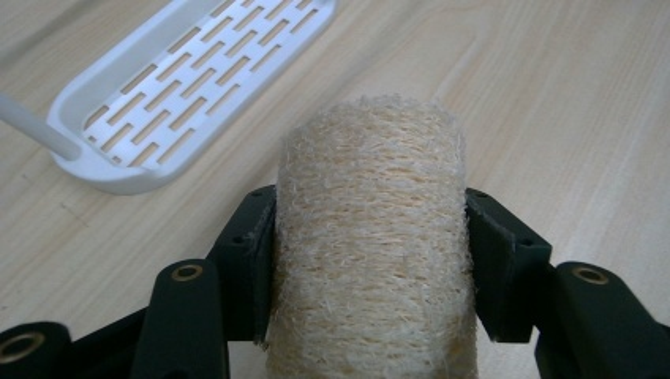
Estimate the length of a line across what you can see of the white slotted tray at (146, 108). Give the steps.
Physical span ≈ 6.6 cm
Edge pixels: (141, 27), (232, 119)
Span in pixels = √((232 - 141)² + (119 - 27)²) = 129 px
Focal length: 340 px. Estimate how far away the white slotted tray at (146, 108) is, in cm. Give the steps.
Depth = focal length · physical span / span in pixels = 340 · 6.6 / 129 = 17.4 cm
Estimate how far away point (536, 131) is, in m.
0.161
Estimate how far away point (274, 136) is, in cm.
16.2
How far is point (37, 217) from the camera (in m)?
0.149
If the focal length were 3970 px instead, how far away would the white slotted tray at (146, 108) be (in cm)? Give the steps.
Depth = focal length · physical span / span in pixels = 3970 · 6.6 / 129 = 203.1 cm
